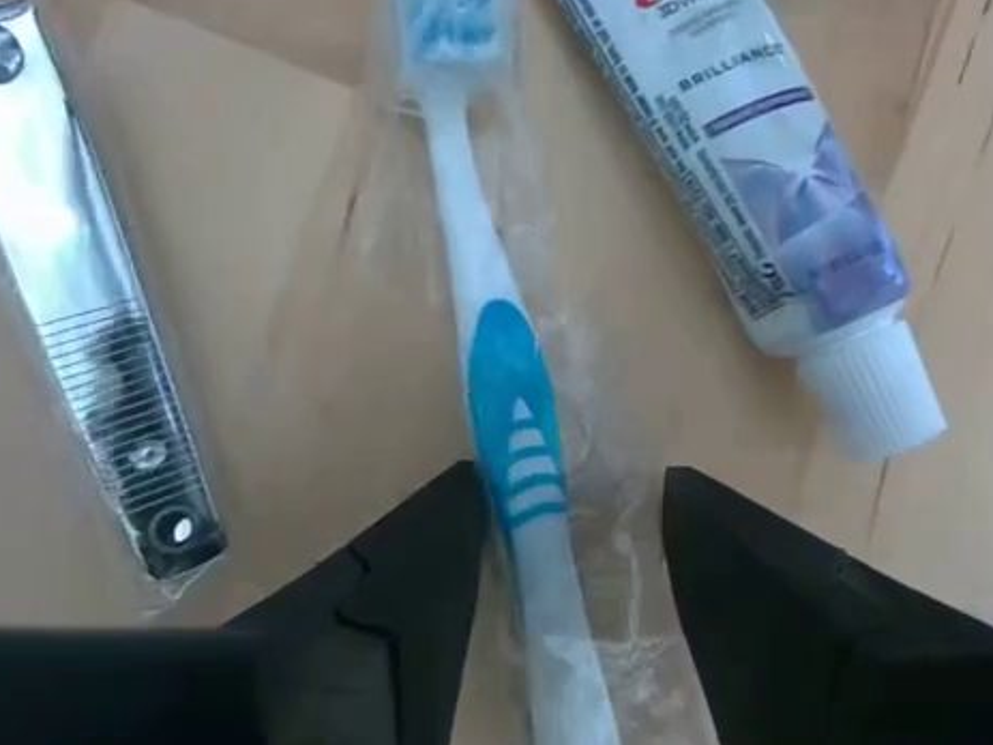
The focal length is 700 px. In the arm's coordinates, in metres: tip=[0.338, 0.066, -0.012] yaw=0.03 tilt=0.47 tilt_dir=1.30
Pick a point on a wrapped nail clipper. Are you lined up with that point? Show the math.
Wrapped nail clipper: pixel (65, 303)
Where the gripper would land: (585, 489)
Offset right in the picture ~ -0.072 m
Offset up in the picture ~ 0.025 m
Picture right, in the arm's axes = (cos(yaw), sin(yaw)) = (cos(0.03), sin(0.03)) = (1.000, 0.030)
Picture up, in the arm's axes = (-sin(yaw), cos(yaw)) = (-0.030, 1.000)
Move = offset right * picture right + offset up * picture up = -0.072 * (1.000, 0.030) + 0.025 * (-0.030, 1.000) = (-0.073, 0.023) m
New position = tip + move = (0.338, 0.066) + (-0.073, 0.023) = (0.265, 0.089) m
Length of the move = sqrt((-0.073)**2 + 0.023**2) = 0.077 m
Lined up (within 0.02 m)? 0.077 >= 0.02, so no
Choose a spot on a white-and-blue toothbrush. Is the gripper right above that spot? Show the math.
White-and-blue toothbrush: pixel (498, 389)
Where the gripper would land: (585, 489)
Offset right in the picture ~ -0.015 m
Offset up in the picture ~ 0.014 m
Picture right, in the arm's axes = (cos(yaw), sin(yaw)) = (cos(0.03), sin(0.03)) = (1.000, 0.030)
Picture up, in the arm's axes = (-sin(yaw), cos(yaw)) = (-0.030, 1.000)
Move = offset right * picture right + offset up * picture up = -0.015 * (1.000, 0.030) + 0.014 * (-0.030, 1.000) = (-0.015, 0.014) m
New position = tip + move = (0.338, 0.066) + (-0.015, 0.014) = (0.323, 0.080) m
Length of the move = sqrt((-0.015)**2 + 0.014**2) = 0.021 m
Lined up (within 0.02 m)? 0.021 >= 0.02, so no
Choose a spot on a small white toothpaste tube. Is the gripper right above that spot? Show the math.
Small white toothpaste tube: pixel (762, 174)
Where the gripper would land: (585, 489)
Offset right in the picture ~ 0.022 m
Offset up in the picture ~ 0.045 m
Picture right, in the arm's axes = (cos(yaw), sin(yaw)) = (cos(0.03), sin(0.03)) = (1.000, 0.030)
Picture up, in the arm's axes = (-sin(yaw), cos(yaw)) = (-0.030, 1.000)
Move = offset right * picture right + offset up * picture up = 0.022 * (1.000, 0.030) + 0.045 * (-0.030, 1.000) = (0.021, 0.046) m
New position = tip + move = (0.338, 0.066) + (0.021, 0.046) = (0.359, 0.112) m
Length of the move = sqrt(0.021**2 + 0.046**2) = 0.051 m
Lined up (within 0.02 m)? 0.051 >= 0.02, so no
